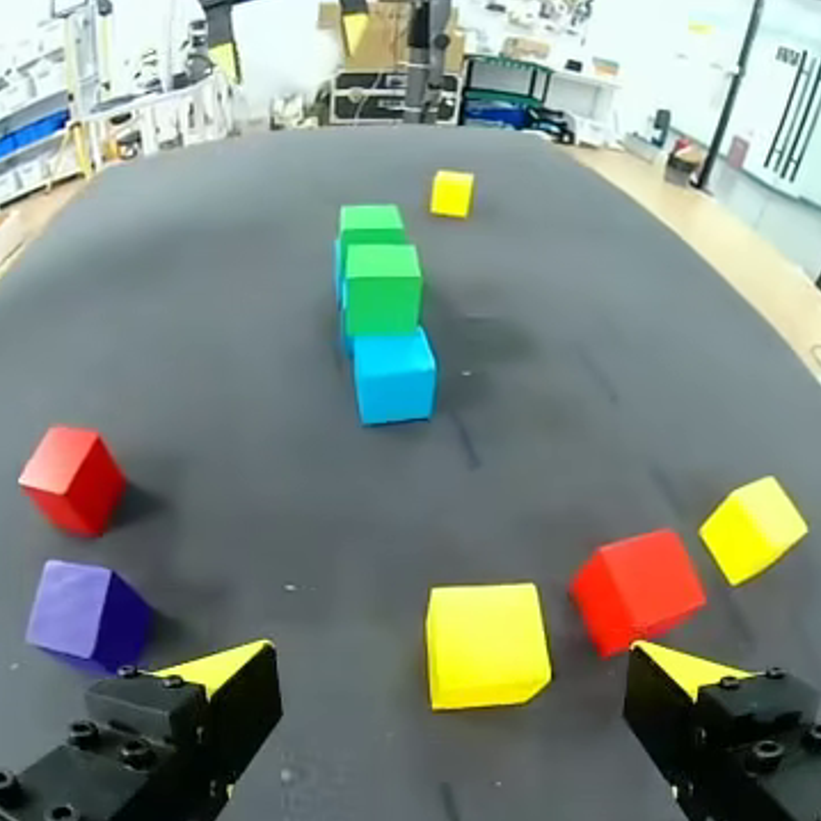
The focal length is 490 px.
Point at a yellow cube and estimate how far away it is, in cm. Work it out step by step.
Pixel: (483, 632)
Endpoints: (429, 649), (546, 642)
Size in pixels = √((546 - 429)² + (649 - 642)²) = 117 px
True size ≈ 3.2 cm
Distance = focal length × true size / size in pixels = 490 × 3.2 / 117 = 13.4 cm
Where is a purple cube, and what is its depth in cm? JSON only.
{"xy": [92, 620], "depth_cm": 10.6}
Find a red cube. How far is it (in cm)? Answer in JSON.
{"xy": [634, 588], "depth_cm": 14.1}
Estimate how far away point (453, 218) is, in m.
0.35
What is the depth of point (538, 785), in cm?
12.8
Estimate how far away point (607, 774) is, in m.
0.13
